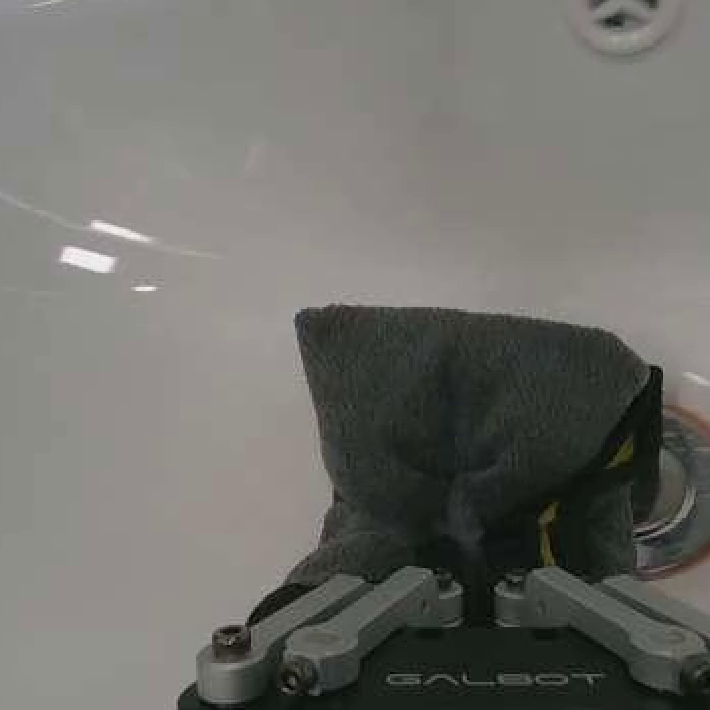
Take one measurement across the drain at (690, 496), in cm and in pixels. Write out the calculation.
Physical size ≈ 4.3 cm
Edges: (672, 568), (708, 429)
Size in the image = √((708 - 672)² + (568 - 429)²) = 144 px
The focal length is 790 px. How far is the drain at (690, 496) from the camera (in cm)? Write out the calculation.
Depth = focal length · physical size / size in the image = 790 · 4.3 / 144 = 23.6 cm
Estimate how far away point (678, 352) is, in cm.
24.0
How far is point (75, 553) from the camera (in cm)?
28.3
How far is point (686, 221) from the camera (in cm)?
23.0
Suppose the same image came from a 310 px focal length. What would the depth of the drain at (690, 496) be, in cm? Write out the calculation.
Depth = focal length · physical size / size in the image = 310 · 4.3 / 144 = 9.3 cm
